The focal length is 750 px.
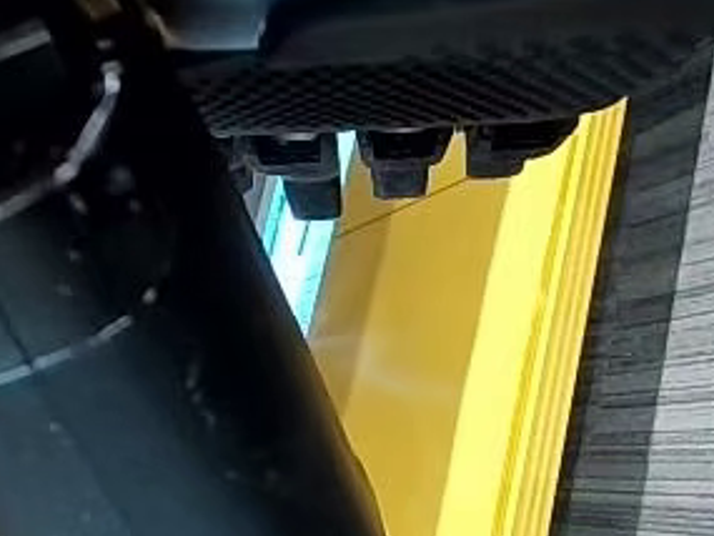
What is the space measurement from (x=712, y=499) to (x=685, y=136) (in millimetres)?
448

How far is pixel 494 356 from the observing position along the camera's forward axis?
69.6 centimetres

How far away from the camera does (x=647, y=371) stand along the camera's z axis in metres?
0.844

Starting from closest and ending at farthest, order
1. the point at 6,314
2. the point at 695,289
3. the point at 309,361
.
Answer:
1. the point at 6,314
2. the point at 309,361
3. the point at 695,289

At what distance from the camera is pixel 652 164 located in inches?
38.73

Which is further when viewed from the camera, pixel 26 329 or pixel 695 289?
pixel 695 289

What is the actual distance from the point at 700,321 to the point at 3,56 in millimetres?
863

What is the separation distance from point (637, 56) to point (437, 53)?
17mm

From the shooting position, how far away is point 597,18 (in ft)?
0.201

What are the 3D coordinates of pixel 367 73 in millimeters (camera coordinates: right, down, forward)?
(1, -17, 72)

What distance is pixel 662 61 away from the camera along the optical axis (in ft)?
0.227

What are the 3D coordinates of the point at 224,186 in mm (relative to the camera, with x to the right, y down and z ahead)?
(-11, -7, 65)

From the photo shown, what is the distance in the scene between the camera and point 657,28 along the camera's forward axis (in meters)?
0.063

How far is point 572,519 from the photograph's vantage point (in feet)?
2.739

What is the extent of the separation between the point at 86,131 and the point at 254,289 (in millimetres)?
20

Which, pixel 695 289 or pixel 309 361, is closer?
pixel 309 361

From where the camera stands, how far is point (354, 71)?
7.2 cm

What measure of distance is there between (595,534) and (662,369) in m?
0.195

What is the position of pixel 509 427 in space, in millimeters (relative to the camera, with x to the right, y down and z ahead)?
(132, 137, 644)

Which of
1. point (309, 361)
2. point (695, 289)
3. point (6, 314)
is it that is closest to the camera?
point (6, 314)

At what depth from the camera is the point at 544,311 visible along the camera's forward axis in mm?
689
